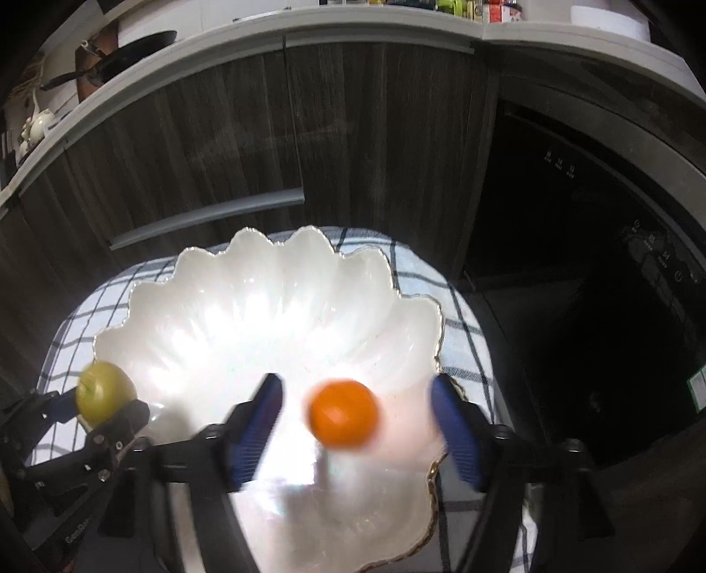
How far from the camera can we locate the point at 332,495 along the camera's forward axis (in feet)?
0.453

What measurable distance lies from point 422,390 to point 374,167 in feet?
1.636

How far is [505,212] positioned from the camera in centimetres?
46.7

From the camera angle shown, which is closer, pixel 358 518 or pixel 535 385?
pixel 358 518

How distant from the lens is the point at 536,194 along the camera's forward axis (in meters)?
0.359

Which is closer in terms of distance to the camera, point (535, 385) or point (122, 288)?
point (122, 288)

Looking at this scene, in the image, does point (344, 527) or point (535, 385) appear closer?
point (344, 527)

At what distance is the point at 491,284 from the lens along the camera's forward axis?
0.584 meters

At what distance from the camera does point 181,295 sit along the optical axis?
217 millimetres

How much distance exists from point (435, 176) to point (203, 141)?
0.499 meters

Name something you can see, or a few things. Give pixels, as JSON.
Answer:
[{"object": "orange fruit", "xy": [343, 414]}]

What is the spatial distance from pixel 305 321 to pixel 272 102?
426 mm

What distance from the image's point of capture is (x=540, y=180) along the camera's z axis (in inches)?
13.30

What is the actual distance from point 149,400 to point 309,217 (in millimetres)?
500

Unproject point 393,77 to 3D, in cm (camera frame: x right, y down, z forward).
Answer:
(6.8, -41.4, 36.8)

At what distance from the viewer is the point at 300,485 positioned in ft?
0.478

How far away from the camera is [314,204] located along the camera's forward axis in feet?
1.851

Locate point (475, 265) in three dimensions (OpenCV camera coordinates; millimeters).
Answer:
(302, -97, 643)
